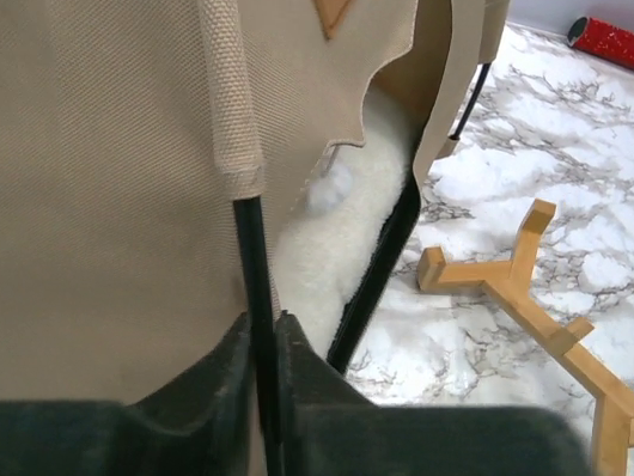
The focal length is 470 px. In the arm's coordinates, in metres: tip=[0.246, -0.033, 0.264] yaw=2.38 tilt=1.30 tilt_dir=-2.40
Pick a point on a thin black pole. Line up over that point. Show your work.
Thin black pole: at (247, 211)
Where the gripper would land: (200, 411)
Gap right in the picture ≈ -0.017 m, after correcting for the viewing angle (in raw pixels, the point is right of the landing spot)
Gap up in the picture ≈ 0.008 m
Picture right, in the arm's axes = (cos(yaw), sin(yaw)) = (cos(2.38), sin(2.38)) = (-0.724, 0.690)
Picture up, in the arm's axes = (-sin(yaw), cos(yaw)) = (-0.690, -0.724)
Move = gap right * picture right + gap up * picture up = -0.017 * (-0.724, 0.690) + 0.008 * (-0.690, -0.724) = (0.007, -0.018) m
New position = tip + move = (0.246, -0.033) + (0.007, -0.018) = (0.253, -0.051) m
Distance to move = sqrt(0.007^2 + (-0.018)^2) = 0.019 m
Lined up already (within 0.02 m)? 0.019 < 0.02, so yes
